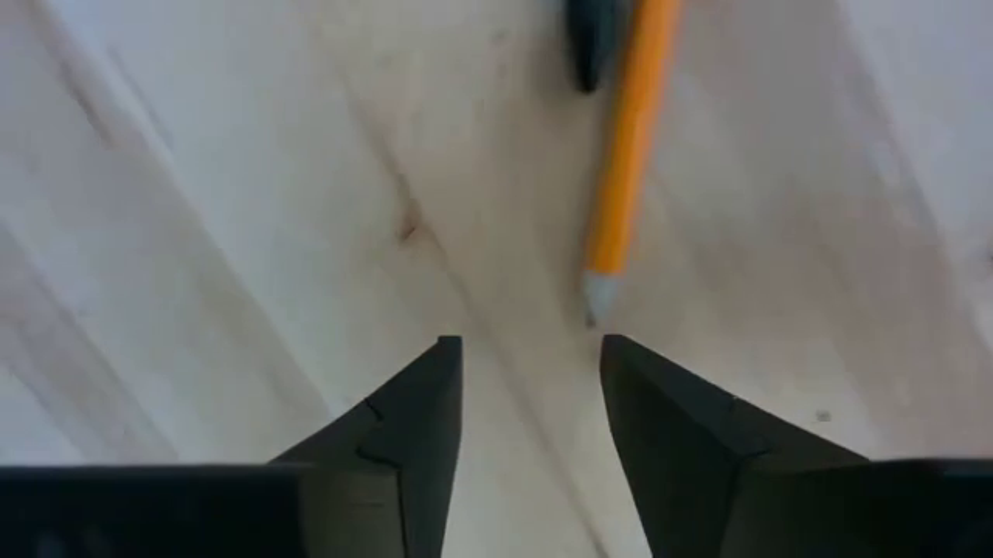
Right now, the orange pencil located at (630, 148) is 4.8 cm from the gripper tips.
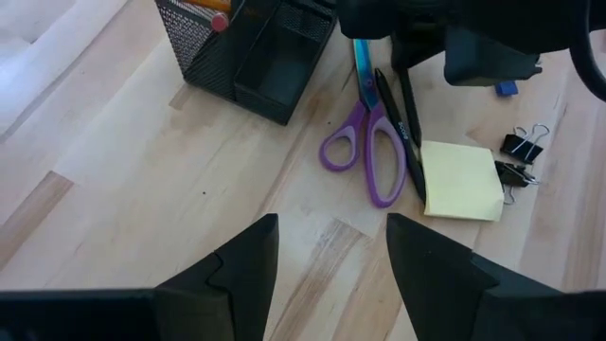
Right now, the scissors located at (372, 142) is 19.3 cm from the gripper tips.
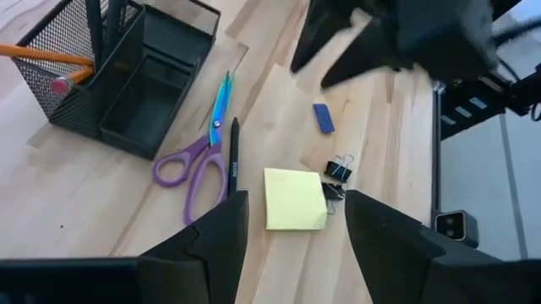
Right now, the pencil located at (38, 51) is 23.1 cm from the gripper tips.
